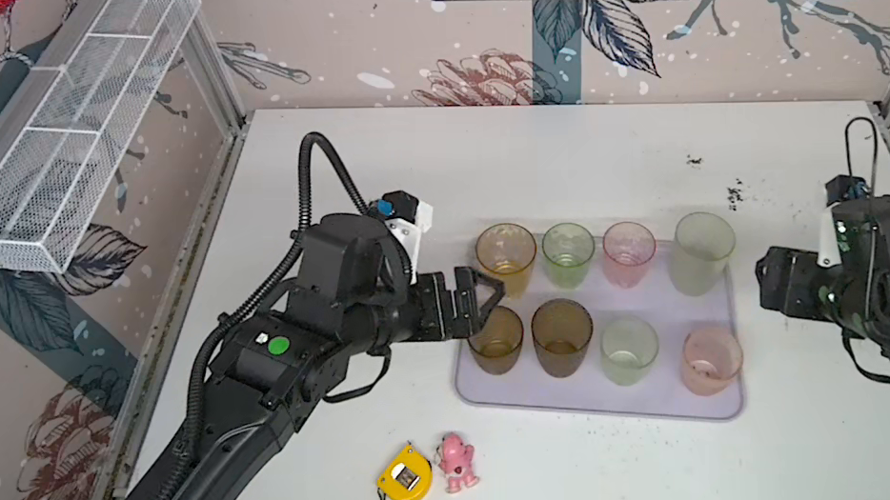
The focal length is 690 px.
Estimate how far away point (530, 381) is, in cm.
91.2
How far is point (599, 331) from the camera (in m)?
0.878
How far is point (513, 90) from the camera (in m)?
1.241
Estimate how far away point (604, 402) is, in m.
0.895
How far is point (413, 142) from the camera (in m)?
1.229
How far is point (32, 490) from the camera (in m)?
0.778
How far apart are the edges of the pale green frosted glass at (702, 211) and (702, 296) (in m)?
0.138
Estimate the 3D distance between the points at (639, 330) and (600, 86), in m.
0.498
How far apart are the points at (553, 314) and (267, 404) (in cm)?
44.5
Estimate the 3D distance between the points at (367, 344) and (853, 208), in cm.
44.2
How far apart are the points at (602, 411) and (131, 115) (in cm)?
67.4
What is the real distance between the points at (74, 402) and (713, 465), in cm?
78.9
